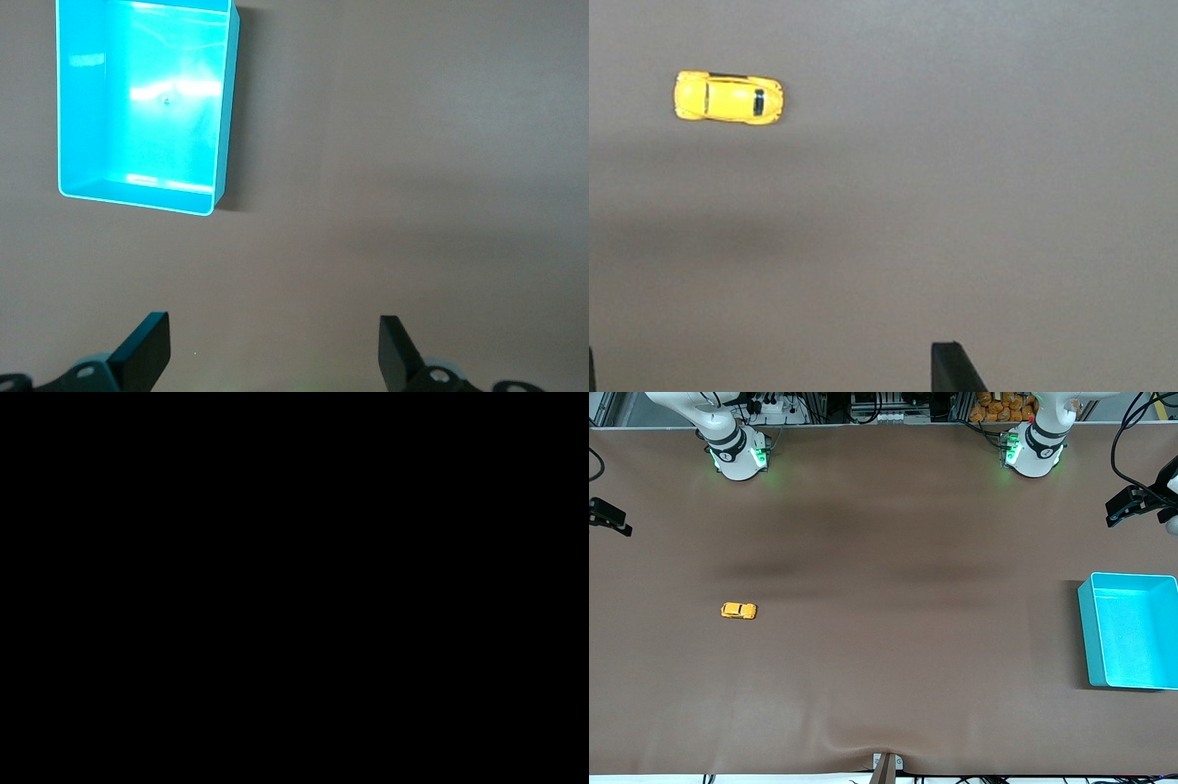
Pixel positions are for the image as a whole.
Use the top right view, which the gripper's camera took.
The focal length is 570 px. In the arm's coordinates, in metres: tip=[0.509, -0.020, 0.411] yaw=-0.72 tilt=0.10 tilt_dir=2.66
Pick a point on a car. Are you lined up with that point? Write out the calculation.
Car: at (730, 98)
Going straight down, the gripper lands at: (827, 145)
Offset right in the picture ≈ -0.091 m
Offset up in the picture ≈ 0.051 m
Picture right, in the arm's axes = (cos(yaw), sin(yaw)) = (cos(-0.72), sin(-0.72)) = (0.752, -0.659)
Picture up, in the arm's axes = (-sin(yaw), cos(yaw)) = (0.659, 0.752)
Move = offset right × picture right + offset up × picture up = -0.091 × (0.752, -0.659) + 0.051 × (0.659, 0.752) = (-0.035, 0.098) m
Goal = tip + move = (0.509, -0.020) + (-0.035, 0.098) = (0.474, 0.078) m
Distance to move = √((-0.035)² + 0.098²) = 0.104 m
Lined up (within 0.02 m)? 0.104 ≥ 0.02, so no
